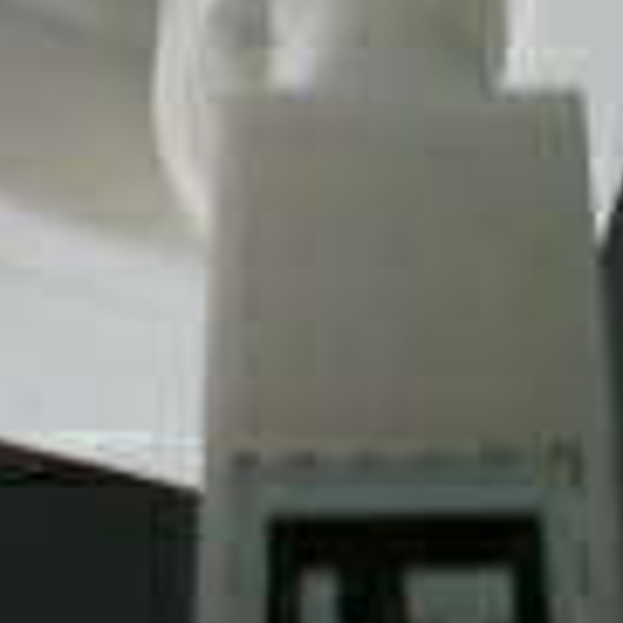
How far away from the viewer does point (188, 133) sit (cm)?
14.3 cm
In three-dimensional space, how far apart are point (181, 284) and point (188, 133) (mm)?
16 mm
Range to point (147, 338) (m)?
0.158 m
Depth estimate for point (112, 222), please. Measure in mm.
153 mm
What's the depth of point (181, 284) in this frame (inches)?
6.1 in
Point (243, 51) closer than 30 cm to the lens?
Yep
